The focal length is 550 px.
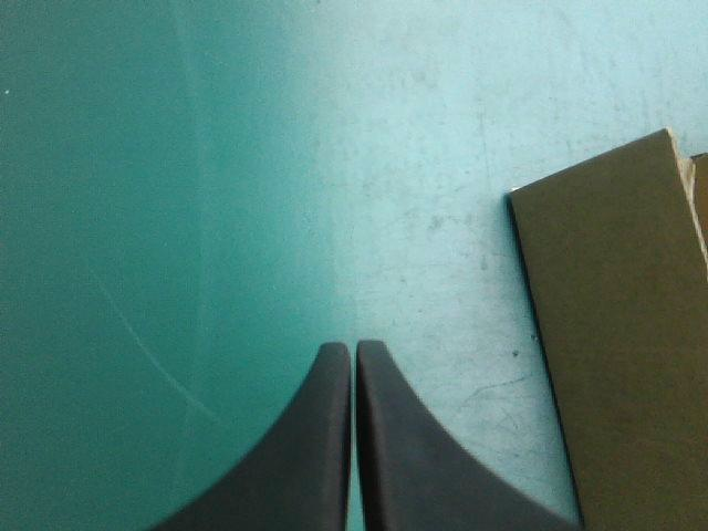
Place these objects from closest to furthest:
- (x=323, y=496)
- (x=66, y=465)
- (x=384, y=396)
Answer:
(x=323, y=496) < (x=384, y=396) < (x=66, y=465)

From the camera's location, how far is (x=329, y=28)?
296mm

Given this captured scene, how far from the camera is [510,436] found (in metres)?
0.279

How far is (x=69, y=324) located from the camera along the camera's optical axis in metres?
0.267

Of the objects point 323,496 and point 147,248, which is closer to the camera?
point 323,496

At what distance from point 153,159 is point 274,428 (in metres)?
0.226

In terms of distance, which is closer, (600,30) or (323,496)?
(323,496)

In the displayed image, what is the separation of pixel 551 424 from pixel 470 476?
23.9 cm

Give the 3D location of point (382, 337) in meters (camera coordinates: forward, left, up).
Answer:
(0.279, -0.017, -0.051)

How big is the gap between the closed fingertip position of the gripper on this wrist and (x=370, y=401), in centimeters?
3.0

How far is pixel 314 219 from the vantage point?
284 mm

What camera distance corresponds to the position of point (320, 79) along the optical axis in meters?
0.292

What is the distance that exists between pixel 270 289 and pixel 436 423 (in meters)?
0.201

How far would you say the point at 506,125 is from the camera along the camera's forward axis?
0.298 metres

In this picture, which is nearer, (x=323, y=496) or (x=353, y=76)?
(x=323, y=496)

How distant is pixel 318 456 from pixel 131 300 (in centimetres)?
22.2

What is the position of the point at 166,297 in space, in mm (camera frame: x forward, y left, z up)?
(273, 91, -29)

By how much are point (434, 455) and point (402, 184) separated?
22.4 centimetres

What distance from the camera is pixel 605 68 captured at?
0.306 metres

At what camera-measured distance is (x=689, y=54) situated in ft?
1.017

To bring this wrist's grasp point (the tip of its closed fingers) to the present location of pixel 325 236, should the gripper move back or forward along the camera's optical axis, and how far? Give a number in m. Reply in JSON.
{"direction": "forward", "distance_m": 0.163}

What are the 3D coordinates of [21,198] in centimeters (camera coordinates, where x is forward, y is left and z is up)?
(27.2, 16.1, 1.9)

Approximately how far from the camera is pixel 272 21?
0.962 feet

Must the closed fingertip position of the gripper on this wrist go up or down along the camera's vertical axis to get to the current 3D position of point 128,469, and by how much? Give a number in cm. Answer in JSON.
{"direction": "down", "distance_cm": 7.9}

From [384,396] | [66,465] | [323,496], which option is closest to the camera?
[323,496]

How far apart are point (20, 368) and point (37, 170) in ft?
0.316

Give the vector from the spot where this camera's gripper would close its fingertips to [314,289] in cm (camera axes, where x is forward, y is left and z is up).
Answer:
(16.0, 1.9, 0.5)
